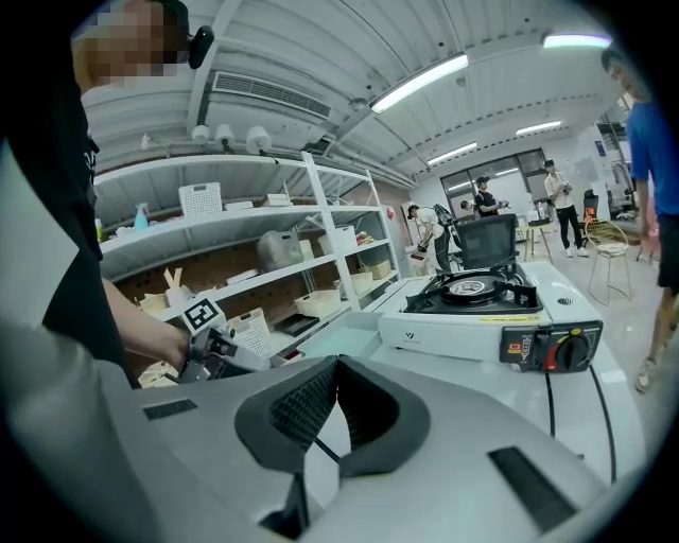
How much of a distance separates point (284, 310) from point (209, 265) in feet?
2.79

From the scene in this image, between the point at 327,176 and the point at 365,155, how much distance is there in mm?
2255

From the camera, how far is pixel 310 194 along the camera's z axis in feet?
6.18

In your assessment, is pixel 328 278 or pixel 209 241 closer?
pixel 209 241

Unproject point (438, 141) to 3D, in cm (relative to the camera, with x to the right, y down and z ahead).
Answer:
(222.8, -298.2, 260.4)

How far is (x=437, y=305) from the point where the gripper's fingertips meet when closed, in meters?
0.22

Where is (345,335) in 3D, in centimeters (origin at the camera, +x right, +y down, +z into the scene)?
(1.8, 16.7, 42.5)

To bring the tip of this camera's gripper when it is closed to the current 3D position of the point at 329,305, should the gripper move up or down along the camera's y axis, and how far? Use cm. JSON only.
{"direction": "down", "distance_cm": 17.3}

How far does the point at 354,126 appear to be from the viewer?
5.787 feet

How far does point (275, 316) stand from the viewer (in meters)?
1.55

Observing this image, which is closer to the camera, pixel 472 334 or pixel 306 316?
pixel 472 334

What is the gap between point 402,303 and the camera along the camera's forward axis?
12.17 inches

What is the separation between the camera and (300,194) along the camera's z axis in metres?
1.79

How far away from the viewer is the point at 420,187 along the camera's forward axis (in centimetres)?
470.6

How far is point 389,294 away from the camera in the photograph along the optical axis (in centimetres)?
64.3

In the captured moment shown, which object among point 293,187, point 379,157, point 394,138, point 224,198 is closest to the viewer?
point 224,198

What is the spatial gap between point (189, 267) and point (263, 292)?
72.2 centimetres

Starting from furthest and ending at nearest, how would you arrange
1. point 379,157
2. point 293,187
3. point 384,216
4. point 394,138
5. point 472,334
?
point 379,157, point 394,138, point 384,216, point 293,187, point 472,334

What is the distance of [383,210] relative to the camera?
82.67 inches

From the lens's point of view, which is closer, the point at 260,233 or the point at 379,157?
the point at 260,233

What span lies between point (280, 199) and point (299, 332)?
903 mm

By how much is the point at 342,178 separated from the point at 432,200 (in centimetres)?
448.7

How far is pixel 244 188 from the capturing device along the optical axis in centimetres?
121.4

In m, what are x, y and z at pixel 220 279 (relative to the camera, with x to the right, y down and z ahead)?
(-1.062, 0.038, 1.247)

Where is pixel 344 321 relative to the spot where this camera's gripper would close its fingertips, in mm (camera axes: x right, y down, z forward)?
(24, 88, 366)

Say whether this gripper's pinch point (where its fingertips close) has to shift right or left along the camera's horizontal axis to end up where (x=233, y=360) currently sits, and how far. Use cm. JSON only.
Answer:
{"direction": "left", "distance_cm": 16.5}

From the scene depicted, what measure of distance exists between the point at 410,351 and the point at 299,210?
1.14 meters
